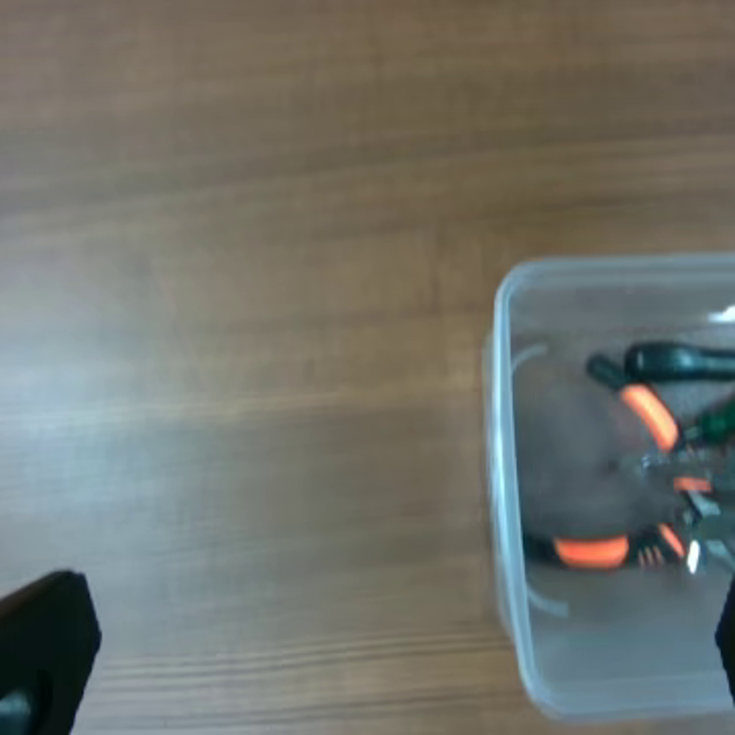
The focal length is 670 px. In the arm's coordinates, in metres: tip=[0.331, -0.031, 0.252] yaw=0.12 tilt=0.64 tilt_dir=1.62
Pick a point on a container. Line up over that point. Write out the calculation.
Container: at (505, 491)
Spot straight below the gripper: (384, 522)
Offset right in the picture ≈ 0.047 m
Offset up in the picture ≈ 0.017 m
Picture right, in the arm's axes = (cos(yaw), sin(yaw)) = (cos(0.12), sin(0.12)) = (0.993, 0.120)
Picture up, in the arm's axes = (-sin(yaw), cos(yaw)) = (-0.120, 0.993)
Move = offset right × picture right + offset up × picture up = 0.047 × (0.993, 0.120) + 0.017 × (-0.120, 0.993) = (0.045, 0.023) m
Goal = tip + move = (0.331, -0.031) + (0.045, 0.023) = (0.376, -0.008) m
Length of the move = √(0.045² + 0.023²) = 0.051 m
Already lined up (within 0.02 m)? 0.051 ≥ 0.02, so no
